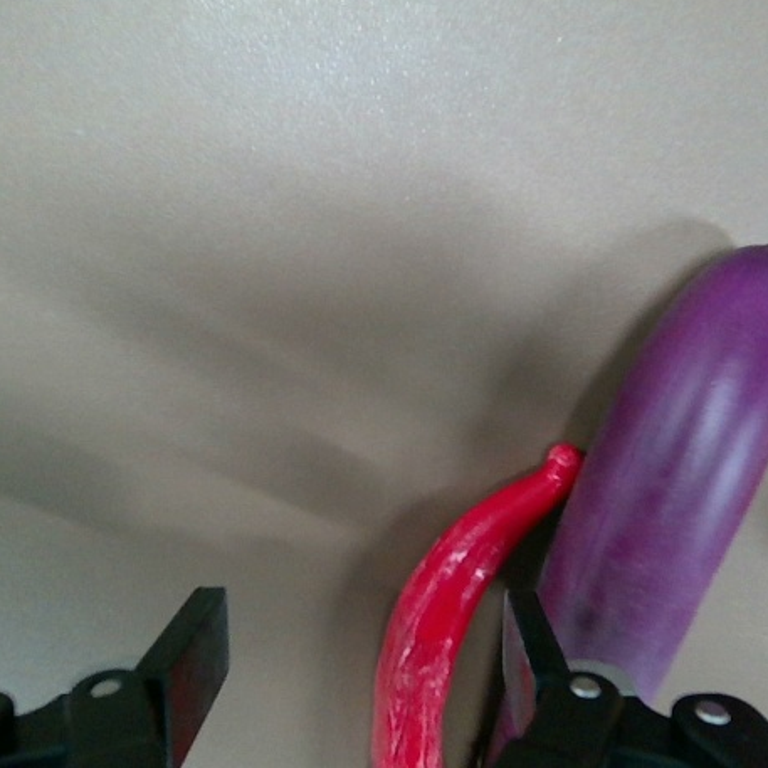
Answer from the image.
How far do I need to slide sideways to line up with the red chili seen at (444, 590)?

Right 21 millimetres

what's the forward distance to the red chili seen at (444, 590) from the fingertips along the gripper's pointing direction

14 millimetres

